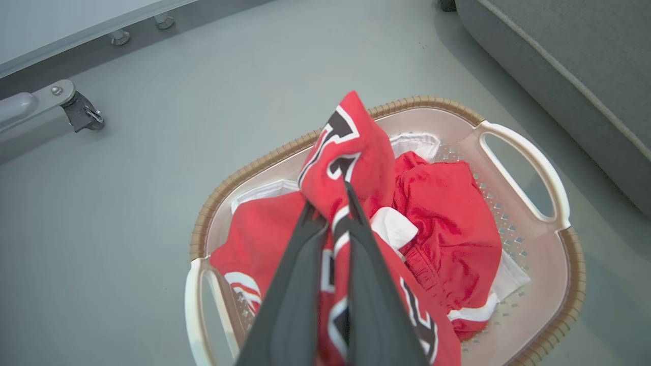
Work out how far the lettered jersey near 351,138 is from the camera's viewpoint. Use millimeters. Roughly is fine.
The image puts the lettered jersey near 351,138 at a depth of 95 millimetres.

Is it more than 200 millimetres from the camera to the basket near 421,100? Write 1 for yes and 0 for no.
1

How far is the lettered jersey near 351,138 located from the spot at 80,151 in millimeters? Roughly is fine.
The distance separating the lettered jersey near 351,138 and the spot at 80,151 is roughly 516 millimetres.

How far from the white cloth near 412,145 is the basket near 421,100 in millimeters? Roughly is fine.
In the real scene, the basket near 421,100 and the white cloth near 412,145 are separated by 56 millimetres, point to point.

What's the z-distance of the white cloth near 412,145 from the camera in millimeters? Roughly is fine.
The range from the camera to the white cloth near 412,145 is 285 millimetres.

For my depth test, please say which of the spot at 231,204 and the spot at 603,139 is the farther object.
Looking at the spot at 231,204 and the spot at 603,139, the one further back is the spot at 603,139.

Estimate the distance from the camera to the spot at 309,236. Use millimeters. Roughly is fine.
The spot at 309,236 lies at roughly 73 millimetres from the camera.

